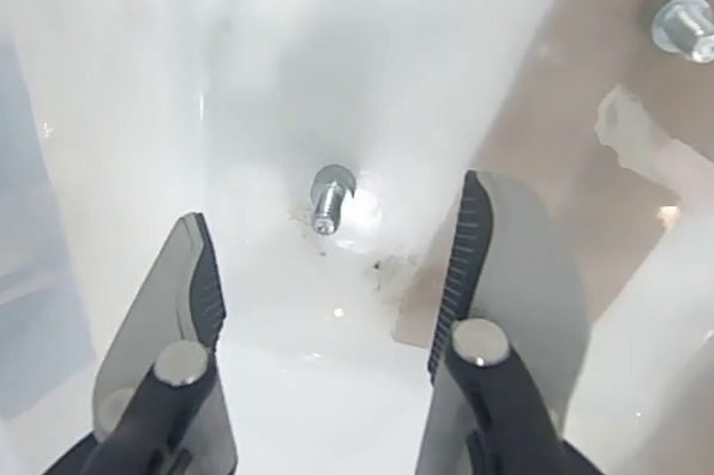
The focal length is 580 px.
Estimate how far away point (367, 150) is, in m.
0.163
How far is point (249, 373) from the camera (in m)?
0.232
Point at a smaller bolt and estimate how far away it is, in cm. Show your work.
Position in the image: (329, 199)
Edges: (313, 231), (343, 167)
Size in pixels = √((343 − 313)² + (231 − 167)²) = 71 px
Real size ≈ 2.1 cm
Depth = focal length × real size / size in pixels = 580 × 2.1 / 71 = 17.2 cm
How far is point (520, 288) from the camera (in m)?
0.097
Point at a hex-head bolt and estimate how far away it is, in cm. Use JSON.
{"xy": [687, 25], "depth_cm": 12.1}
